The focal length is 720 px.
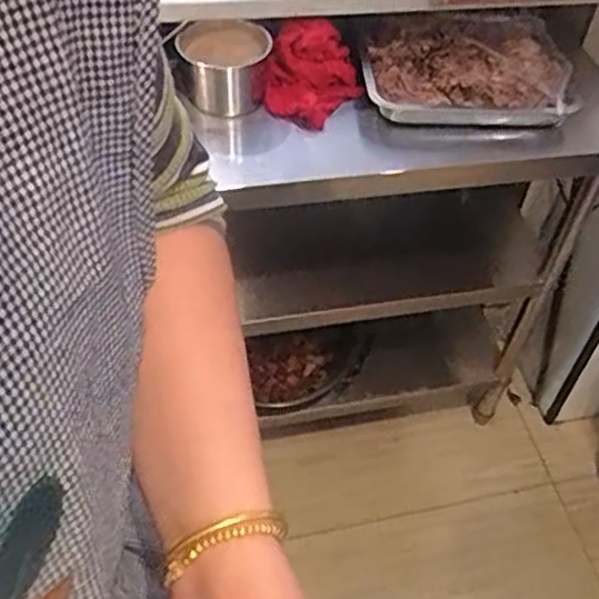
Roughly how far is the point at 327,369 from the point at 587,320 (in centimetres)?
52.5

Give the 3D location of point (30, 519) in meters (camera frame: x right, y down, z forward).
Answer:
(-0.081, 0.066, 0.229)

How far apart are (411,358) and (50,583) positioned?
3.708 feet

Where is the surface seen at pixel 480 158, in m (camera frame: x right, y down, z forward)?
(0.229, -0.178, 0.891)

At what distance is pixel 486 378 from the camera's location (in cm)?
137.9

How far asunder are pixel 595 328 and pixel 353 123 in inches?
29.53

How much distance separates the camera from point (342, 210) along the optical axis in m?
1.194

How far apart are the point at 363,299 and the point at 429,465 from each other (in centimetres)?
52.1

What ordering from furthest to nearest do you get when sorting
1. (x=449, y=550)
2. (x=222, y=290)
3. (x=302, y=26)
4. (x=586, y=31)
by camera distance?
(x=449, y=550) > (x=586, y=31) > (x=302, y=26) > (x=222, y=290)

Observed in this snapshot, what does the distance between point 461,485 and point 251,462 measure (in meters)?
1.183

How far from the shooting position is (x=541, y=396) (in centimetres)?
152.2

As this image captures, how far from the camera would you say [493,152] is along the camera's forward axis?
0.892 m

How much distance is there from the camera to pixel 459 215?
1.231 m

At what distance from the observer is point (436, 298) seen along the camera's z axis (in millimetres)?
1125

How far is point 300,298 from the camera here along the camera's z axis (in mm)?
1097

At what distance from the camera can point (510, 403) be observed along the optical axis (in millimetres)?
1523

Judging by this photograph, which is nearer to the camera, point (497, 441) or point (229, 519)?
point (229, 519)

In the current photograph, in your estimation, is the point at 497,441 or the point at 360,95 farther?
the point at 497,441

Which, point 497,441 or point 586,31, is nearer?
point 586,31

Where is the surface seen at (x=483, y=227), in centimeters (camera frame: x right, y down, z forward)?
(31.8, -12.5, 122.7)

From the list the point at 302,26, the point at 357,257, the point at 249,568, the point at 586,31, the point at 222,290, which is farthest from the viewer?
the point at 357,257

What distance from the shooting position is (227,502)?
0.344 metres

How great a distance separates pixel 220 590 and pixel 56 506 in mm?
112
